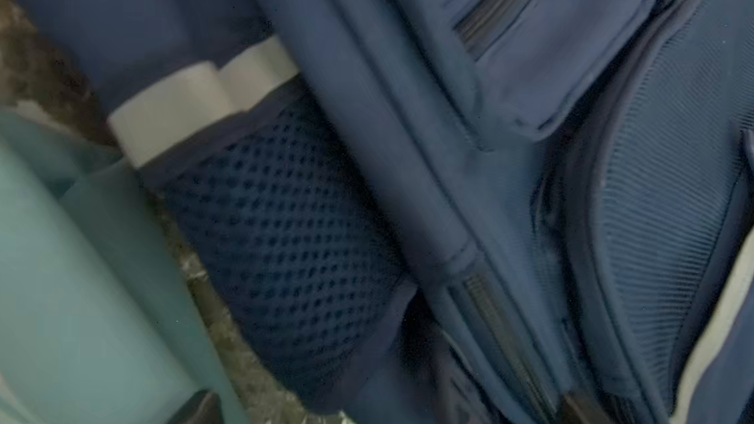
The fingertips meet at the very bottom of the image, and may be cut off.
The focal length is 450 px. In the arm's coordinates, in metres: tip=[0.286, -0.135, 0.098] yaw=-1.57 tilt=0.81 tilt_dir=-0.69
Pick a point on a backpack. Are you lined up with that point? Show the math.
Backpack: at (433, 70)
Where the gripper would land if it went straight down: (356, 394)
Gap right in the picture ≈ 0.013 m
Gap up in the picture ≈ 0.072 m
Picture right, in the arm's axes = (cos(yaw), sin(yaw)) = (cos(-1.57), sin(-1.57)) = (0.001, -1.000)
Picture up, in the arm's axes = (-sin(yaw), cos(yaw)) = (1.000, 0.001)
Move = gap right × picture right + gap up × picture up = 0.013 × (0.001, -1.000) + 0.072 × (1.000, 0.001) = (0.072, -0.013) m
Goal = tip + move = (0.286, -0.135) + (0.072, -0.013) = (0.358, -0.148) m
Distance to move = √(0.072² + (-0.013)²) = 0.073 m
Lined up (within 0.02 m)? 0.073 ≥ 0.02, so no
